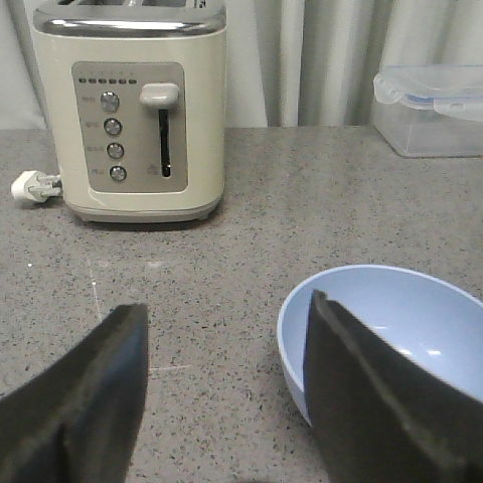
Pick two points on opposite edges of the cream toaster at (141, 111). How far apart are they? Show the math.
Actual span ≈ 14.1 cm
Edges: (48, 111), (223, 111)
Apparent span = 223 − 48 = 175 px
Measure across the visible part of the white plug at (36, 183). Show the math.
Actual span ≈ 3.0 cm
Edges: (34, 201), (39, 171)
Apparent span = √((39 − 34)² + (201 − 171)²) = 30 px
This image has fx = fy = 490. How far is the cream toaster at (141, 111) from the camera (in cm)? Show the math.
Distance = focal length × actual span / apparent span = 490 × 14.1 / 175 = 39.5 cm
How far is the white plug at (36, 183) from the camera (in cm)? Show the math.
Distance = focal length × actual span / apparent span = 490 × 3.0 / 30 = 49.0 cm
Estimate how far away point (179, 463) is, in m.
0.269
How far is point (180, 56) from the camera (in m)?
0.367
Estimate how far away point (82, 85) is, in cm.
37.5
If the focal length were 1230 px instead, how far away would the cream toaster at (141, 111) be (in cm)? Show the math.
Distance = focal length × actual span / apparent span = 1230 × 14.1 / 175 = 99.1 cm
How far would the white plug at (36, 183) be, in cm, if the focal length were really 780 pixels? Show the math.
Distance = focal length × actual span / apparent span = 780 × 3.0 / 30 = 78.0 cm
